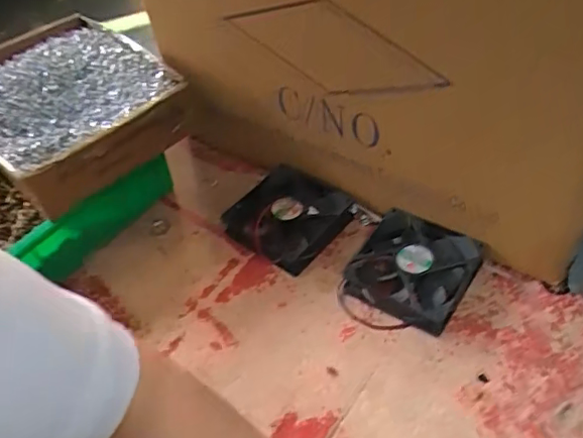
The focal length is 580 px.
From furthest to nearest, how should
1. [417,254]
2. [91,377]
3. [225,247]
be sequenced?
[225,247] → [417,254] → [91,377]

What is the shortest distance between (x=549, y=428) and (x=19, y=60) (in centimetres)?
59.7

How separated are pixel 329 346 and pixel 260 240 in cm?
13.0

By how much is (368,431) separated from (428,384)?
0.195ft

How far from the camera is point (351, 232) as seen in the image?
0.554m

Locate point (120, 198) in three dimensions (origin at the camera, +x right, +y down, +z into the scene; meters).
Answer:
(-0.162, -0.020, 0.550)

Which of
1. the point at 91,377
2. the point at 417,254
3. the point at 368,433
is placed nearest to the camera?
the point at 91,377

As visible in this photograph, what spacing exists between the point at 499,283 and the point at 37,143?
439 millimetres

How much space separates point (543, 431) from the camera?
0.411m

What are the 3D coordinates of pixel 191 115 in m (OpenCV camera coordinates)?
(-0.092, -0.094, 0.531)

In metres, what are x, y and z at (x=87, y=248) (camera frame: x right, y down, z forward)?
(-0.196, 0.029, 0.557)

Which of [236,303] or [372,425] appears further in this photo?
[236,303]

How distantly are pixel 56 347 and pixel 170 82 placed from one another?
37.0cm

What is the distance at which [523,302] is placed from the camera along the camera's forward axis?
0.486 metres

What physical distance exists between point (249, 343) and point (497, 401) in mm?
197

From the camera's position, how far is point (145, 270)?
1.773 feet

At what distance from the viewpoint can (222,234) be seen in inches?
22.25

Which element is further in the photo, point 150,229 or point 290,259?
point 150,229

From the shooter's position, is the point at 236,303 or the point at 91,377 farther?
the point at 236,303

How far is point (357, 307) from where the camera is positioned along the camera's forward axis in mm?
500

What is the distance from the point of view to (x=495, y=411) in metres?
0.425

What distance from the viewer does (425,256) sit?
495 mm

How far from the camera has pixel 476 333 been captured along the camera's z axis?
469 millimetres
